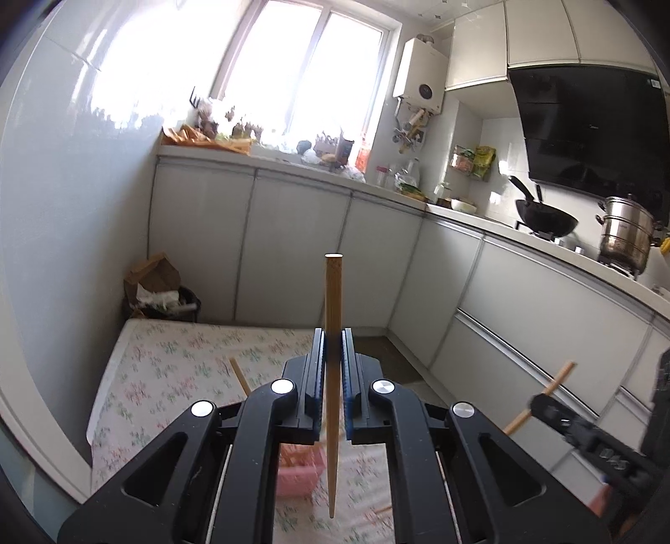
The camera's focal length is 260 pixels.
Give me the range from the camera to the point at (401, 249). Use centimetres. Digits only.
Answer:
121.1
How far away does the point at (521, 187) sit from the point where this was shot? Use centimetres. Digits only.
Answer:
71.1
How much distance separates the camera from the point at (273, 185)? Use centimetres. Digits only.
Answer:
90.6
